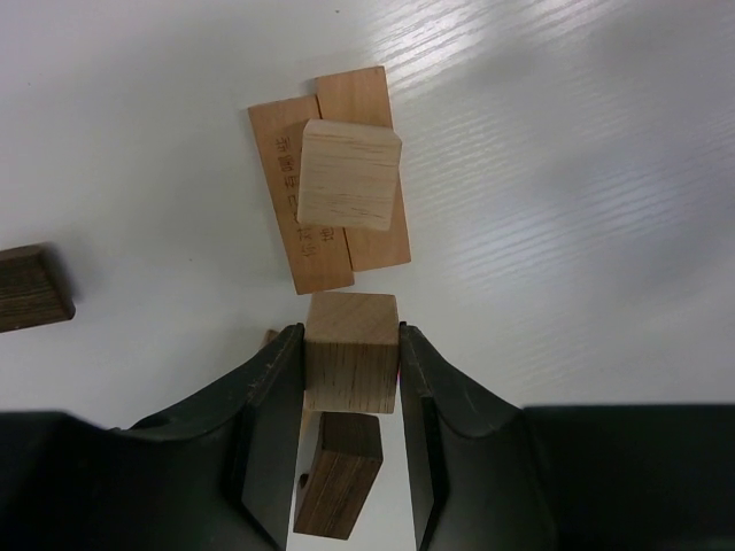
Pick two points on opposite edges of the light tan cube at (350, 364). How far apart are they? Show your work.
Physical span ≈ 3.7 cm
Edges: (349, 412), (353, 293)
Span in the image = √((353 − 349)² + (412 − 293)²) = 119 px
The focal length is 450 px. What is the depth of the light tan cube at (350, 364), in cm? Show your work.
Distance from the camera = focal length × physical span / span in the image = 450 × 3.7 / 119 = 14.0 cm
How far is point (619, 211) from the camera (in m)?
0.193
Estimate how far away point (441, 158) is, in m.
0.179
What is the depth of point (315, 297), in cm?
14.6
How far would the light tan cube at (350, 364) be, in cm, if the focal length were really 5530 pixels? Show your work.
Distance from the camera = focal length × physical span / span in the image = 5530 × 3.7 / 119 = 171.9 cm
